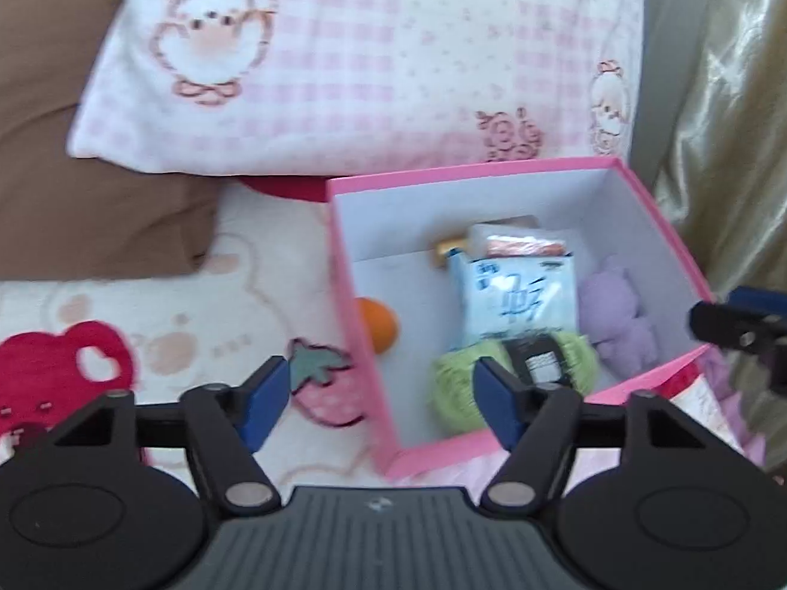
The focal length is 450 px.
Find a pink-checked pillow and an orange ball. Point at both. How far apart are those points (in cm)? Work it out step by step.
Pink-checked pillow: pixel (312, 33), depth: about 34.2 cm
Orange ball: pixel (378, 316), depth: about 35.3 cm
Difference across the image: about 24.4 cm
Depth difference = 35.3 - 34.2 = 1.1 cm
Straight-line distance = sqrt(difference across the image^2 + depth difference^2) = sqrt(24.4^2 + 1.1^2) = 24.4 cm
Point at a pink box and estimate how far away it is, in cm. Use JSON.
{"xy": [388, 219], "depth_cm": 37.9}
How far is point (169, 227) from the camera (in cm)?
37.3
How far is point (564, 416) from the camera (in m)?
0.085
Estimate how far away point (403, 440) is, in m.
0.324
